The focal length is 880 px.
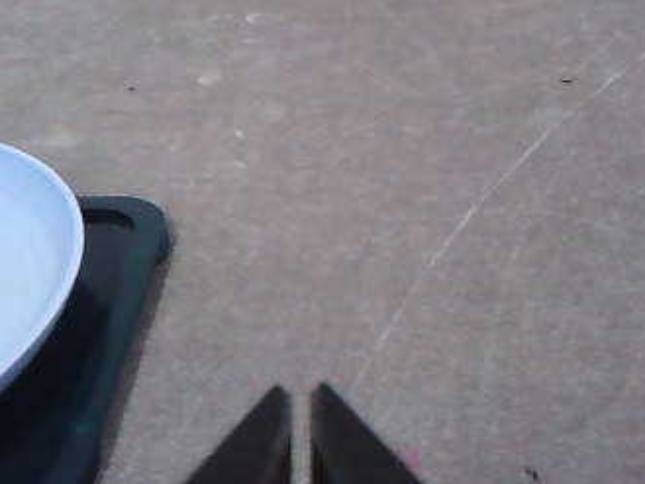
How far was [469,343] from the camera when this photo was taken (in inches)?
12.00

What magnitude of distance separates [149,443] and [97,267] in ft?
0.287

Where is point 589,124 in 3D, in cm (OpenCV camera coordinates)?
(12.6, -5.6, 42.1)

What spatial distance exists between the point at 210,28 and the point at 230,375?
0.290 metres

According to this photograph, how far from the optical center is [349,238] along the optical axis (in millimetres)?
355

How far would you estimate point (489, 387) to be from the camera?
289 millimetres

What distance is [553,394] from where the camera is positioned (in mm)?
286

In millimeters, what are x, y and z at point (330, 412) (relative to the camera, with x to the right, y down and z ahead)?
(1, 22, 116)

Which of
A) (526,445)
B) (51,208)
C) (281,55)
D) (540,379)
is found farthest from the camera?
(281,55)

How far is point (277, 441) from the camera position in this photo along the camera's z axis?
0.346 ft

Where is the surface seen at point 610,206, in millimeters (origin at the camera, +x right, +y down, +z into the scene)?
(118, -15, 367)

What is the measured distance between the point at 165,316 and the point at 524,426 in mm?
129

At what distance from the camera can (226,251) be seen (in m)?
0.350

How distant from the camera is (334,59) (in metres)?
0.488

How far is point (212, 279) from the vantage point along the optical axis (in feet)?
1.105

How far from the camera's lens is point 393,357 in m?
0.300

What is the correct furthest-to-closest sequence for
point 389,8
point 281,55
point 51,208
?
point 389,8 → point 281,55 → point 51,208

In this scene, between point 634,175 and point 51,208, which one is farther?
point 634,175

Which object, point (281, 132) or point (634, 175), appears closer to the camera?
point (634, 175)

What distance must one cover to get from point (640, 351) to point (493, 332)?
48 mm

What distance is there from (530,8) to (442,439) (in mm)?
344

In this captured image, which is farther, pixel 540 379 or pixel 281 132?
pixel 281 132

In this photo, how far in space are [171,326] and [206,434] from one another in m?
0.052
